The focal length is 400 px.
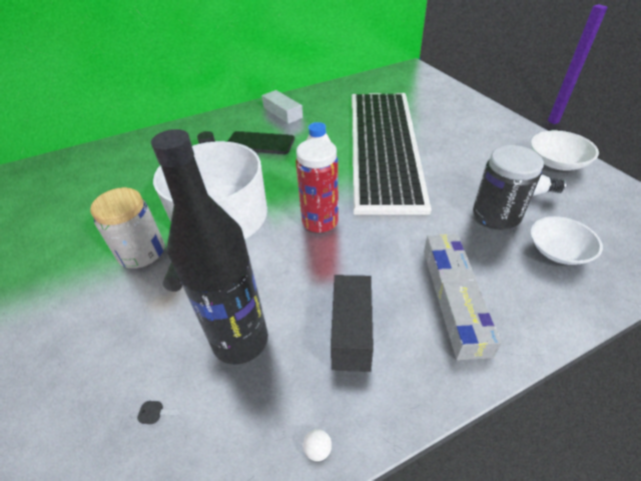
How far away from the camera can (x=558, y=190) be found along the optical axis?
68.6cm

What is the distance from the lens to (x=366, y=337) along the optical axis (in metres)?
0.462

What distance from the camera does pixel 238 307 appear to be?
17.01 inches

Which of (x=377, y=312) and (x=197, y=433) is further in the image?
(x=377, y=312)

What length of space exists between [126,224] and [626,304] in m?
0.701

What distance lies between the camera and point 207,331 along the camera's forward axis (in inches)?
18.12

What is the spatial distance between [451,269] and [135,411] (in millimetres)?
438

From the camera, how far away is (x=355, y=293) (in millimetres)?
506

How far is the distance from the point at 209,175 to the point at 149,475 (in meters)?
0.490

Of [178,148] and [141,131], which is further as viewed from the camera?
[141,131]

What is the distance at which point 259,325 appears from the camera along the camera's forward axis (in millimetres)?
487

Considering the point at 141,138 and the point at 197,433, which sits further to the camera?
the point at 141,138

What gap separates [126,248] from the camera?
0.589m

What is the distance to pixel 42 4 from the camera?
724 mm

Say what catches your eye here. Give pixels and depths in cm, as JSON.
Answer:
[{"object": "box", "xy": [352, 324], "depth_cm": 47.5}, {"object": "bowl", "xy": [564, 149], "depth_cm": 79.5}, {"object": "key", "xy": [153, 412], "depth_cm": 46.4}, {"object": "jar", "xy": [317, 184], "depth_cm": 59.0}]

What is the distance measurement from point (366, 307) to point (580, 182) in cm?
51.9

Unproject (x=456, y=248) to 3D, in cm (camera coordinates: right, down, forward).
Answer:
(19.7, 1.1, 58.1)

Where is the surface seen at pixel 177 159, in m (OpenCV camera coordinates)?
(-0.113, -0.064, 0.317)
